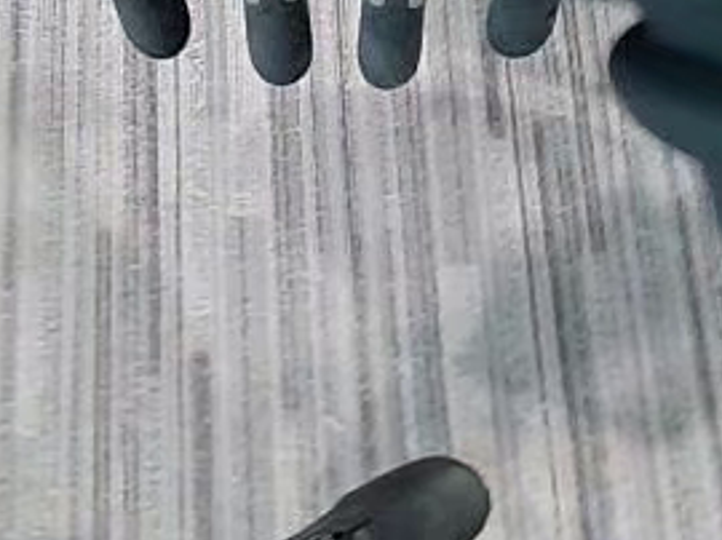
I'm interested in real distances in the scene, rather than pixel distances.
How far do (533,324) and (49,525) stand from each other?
13.33 inches

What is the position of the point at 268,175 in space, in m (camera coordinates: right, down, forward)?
(-0.065, -0.066, 0.577)

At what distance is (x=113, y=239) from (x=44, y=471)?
15.4 centimetres

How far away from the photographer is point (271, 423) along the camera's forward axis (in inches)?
22.09

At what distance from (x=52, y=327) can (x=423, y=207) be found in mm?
263

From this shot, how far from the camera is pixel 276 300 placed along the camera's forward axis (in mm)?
568

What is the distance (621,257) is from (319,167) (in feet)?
0.718

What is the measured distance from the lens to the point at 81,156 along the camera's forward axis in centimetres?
57.1

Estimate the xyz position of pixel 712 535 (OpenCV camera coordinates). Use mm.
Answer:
(225, 170, 564)

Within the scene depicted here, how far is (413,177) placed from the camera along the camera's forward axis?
1.910 feet

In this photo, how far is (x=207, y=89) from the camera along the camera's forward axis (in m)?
0.582

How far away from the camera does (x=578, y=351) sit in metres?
0.574

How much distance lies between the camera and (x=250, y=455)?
0.558m

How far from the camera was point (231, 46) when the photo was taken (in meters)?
0.587

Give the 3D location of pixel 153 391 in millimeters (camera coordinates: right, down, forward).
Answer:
(-137, 80, 559)

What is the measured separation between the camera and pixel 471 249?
1.896ft

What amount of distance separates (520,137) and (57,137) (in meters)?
0.326

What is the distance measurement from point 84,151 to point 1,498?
0.757 ft
